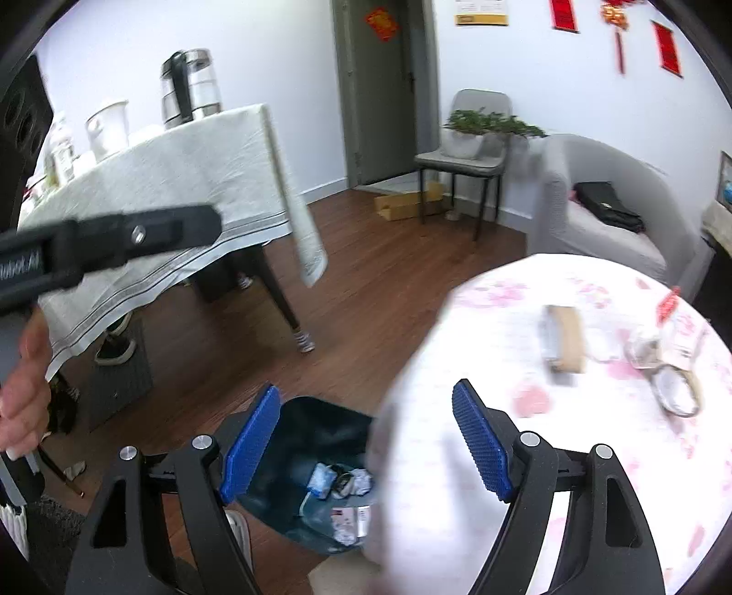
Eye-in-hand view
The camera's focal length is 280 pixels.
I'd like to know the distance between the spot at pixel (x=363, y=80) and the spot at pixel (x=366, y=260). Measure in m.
1.71
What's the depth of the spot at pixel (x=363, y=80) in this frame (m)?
1.76
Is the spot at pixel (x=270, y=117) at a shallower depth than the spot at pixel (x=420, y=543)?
No.
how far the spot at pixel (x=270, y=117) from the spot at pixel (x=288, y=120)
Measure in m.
1.55
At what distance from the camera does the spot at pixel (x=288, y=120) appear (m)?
1.61
